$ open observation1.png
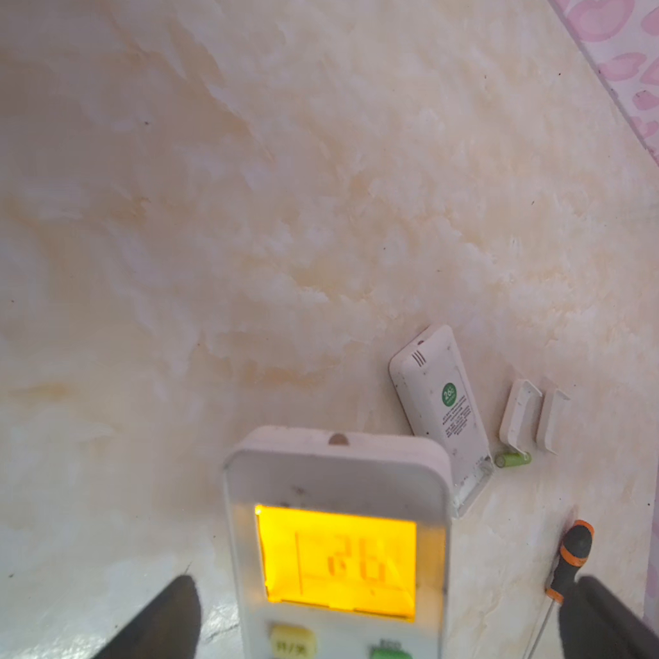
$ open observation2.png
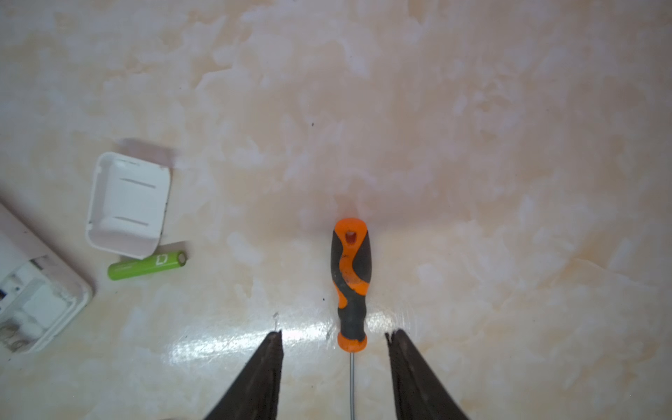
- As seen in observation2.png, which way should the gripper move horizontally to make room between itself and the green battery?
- Right
